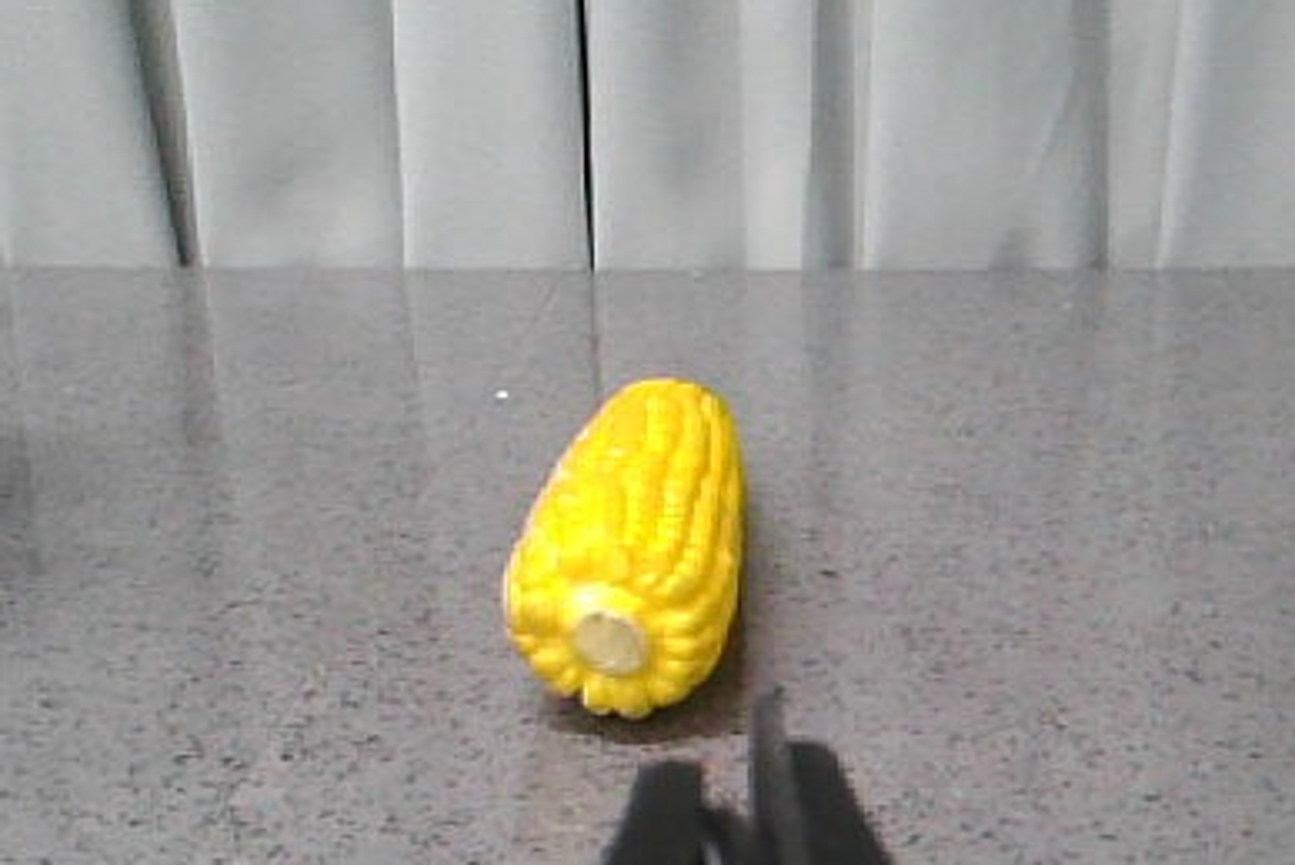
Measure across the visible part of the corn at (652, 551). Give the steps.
Real span ≈ 5.1 cm
Edge pixels: (539, 499), (739, 591)
Apparent span = √((739 - 539)² + (591 - 499)²) = 220 px
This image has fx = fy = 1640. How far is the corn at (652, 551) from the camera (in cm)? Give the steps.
Depth = focal length · real span / apparent span = 1640 · 5.1 / 220 = 38.0 cm
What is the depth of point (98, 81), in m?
0.761
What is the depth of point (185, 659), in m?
0.399
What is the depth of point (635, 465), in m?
0.389
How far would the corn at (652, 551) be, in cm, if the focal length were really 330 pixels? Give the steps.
Depth = focal length · real span / apparent span = 330 · 5.1 / 220 = 7.6 cm
